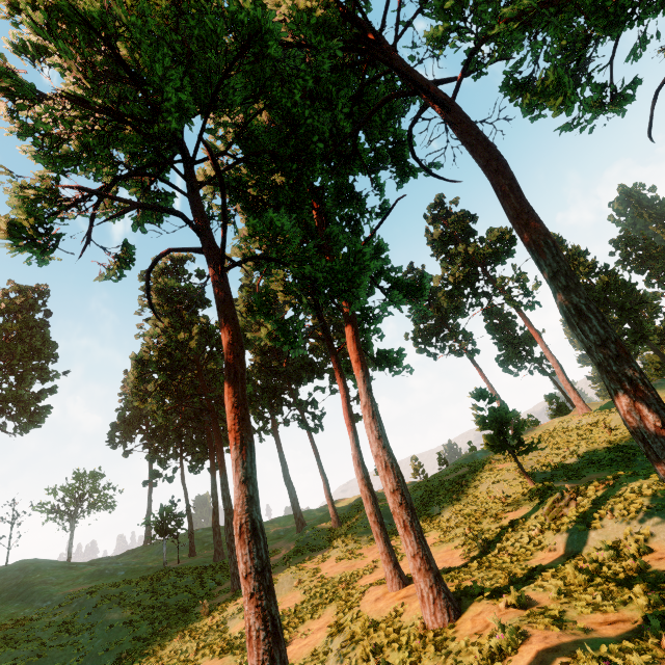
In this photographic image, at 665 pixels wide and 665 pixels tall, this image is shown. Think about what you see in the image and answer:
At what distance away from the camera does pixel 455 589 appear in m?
11.3

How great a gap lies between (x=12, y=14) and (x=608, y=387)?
12651 mm

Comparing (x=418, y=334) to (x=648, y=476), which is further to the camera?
(x=418, y=334)

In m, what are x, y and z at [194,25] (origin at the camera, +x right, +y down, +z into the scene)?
(-2.85, -6.35, 6.87)

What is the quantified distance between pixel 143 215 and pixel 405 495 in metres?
11.3

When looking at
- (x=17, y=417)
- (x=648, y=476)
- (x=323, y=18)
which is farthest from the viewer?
(x=17, y=417)

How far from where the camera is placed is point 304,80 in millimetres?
7586

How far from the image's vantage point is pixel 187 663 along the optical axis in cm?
1513

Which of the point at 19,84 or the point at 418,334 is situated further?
the point at 418,334

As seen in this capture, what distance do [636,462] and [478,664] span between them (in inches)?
713

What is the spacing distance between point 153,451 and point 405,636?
1757 inches

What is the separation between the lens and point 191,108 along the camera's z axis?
677 centimetres

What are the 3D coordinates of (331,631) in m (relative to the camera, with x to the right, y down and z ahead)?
(-0.02, 10.90, 12.13)

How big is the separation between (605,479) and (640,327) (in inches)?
1676

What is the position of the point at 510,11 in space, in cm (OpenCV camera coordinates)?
(379, -682, 707)

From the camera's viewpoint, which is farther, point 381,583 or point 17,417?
point 17,417

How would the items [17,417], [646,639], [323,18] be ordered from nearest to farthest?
[646,639] < [323,18] < [17,417]

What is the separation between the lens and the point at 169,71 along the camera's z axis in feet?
20.6

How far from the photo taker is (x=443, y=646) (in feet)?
27.3

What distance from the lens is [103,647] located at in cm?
2073

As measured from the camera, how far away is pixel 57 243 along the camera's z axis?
7.03m

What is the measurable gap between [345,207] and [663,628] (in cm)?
1360

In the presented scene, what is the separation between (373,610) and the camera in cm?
1197
